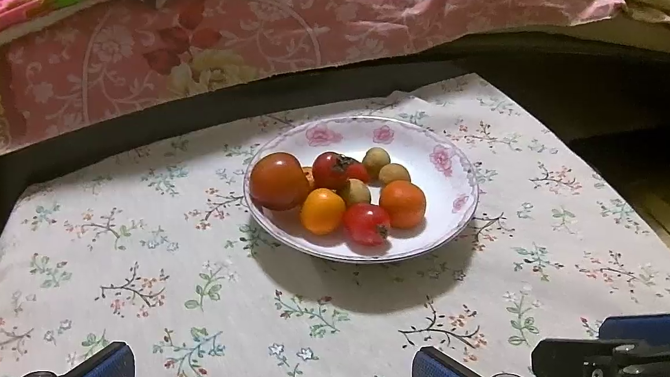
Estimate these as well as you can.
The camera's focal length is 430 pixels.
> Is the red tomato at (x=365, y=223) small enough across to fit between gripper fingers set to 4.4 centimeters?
Yes.
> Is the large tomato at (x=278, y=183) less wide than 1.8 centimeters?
No.
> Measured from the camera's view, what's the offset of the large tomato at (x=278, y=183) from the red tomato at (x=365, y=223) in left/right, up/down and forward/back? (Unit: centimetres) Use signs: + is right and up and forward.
(-6.0, 2.8, 1.0)
